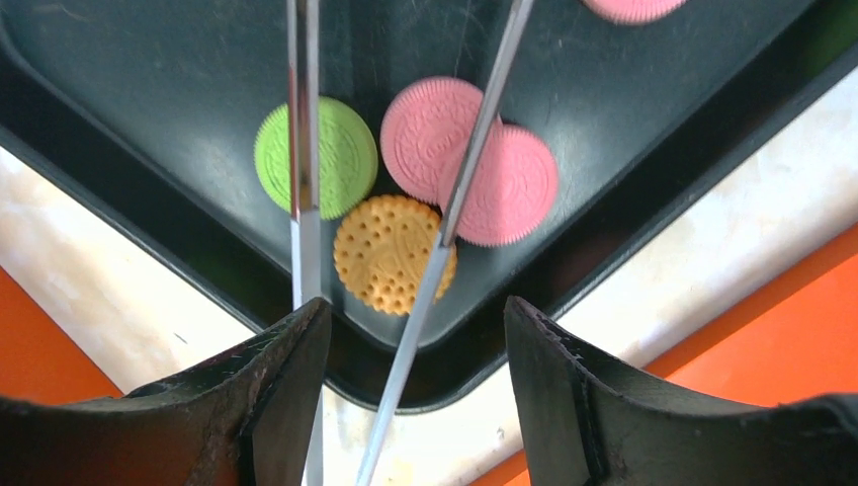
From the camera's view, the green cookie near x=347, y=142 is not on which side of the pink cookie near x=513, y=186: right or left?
Right.
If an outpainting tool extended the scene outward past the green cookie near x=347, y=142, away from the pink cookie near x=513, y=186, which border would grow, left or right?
Left.
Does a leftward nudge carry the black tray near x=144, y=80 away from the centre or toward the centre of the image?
Away from the centre.
